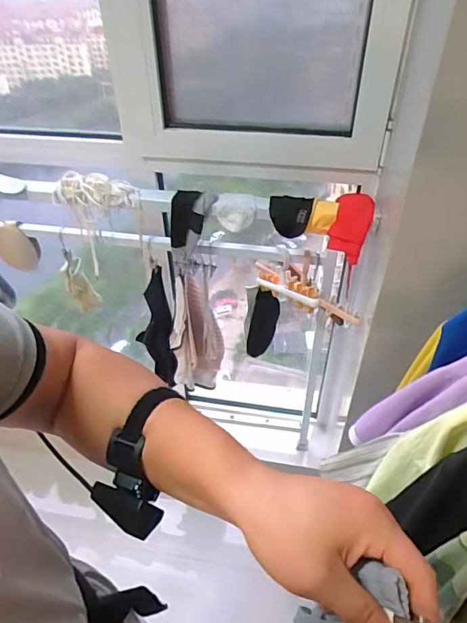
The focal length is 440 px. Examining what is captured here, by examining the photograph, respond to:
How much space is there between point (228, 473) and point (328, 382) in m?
1.346

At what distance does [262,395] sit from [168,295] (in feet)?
2.550

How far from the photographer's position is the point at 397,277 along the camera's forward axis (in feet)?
2.782

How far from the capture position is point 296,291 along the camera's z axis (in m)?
1.010

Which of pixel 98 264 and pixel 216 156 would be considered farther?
pixel 98 264

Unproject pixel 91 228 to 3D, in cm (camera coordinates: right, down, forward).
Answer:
(-35.8, -20.9, 111.3)

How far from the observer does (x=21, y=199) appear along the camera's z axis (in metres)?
1.071

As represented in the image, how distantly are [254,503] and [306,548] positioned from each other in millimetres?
45

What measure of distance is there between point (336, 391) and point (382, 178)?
0.861 m

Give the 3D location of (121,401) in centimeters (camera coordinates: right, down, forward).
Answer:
(-10.3, 8.3, 40.8)

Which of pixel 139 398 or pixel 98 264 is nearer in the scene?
pixel 139 398

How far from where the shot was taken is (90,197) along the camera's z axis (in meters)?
1.011

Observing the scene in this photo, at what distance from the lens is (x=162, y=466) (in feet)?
1.225

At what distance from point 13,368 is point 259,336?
98.1cm

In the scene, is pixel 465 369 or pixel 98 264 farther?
pixel 98 264

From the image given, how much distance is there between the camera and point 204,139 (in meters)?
1.009

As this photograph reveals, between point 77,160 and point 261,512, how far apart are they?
103.8cm

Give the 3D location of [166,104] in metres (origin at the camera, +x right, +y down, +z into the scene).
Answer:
(-0.151, -0.464, 0.994)

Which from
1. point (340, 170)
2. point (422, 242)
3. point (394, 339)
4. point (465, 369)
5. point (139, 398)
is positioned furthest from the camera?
point (340, 170)

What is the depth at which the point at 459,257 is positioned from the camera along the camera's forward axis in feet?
2.561

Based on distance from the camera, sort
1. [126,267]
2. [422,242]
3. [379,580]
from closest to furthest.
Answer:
[379,580] → [422,242] → [126,267]

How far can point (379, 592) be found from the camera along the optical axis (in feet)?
0.941

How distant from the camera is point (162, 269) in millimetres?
1159
